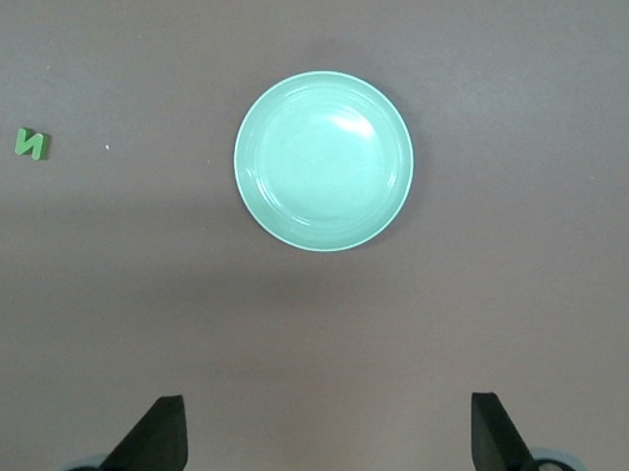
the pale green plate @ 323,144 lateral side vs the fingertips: left
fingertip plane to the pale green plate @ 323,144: 401 millimeters
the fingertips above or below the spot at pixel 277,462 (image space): above
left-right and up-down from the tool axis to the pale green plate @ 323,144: left by 28 millimeters; up by 108 millimeters
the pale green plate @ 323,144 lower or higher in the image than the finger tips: higher
